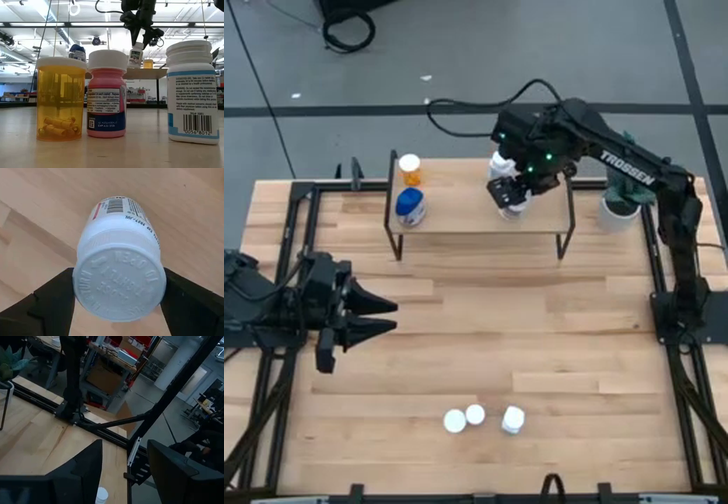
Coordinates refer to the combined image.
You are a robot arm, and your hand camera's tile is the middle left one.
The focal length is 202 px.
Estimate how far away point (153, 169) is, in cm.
18.1
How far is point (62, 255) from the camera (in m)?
0.367
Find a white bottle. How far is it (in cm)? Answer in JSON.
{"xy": [118, 270], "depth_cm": 8.6}
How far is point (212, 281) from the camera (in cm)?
18.8
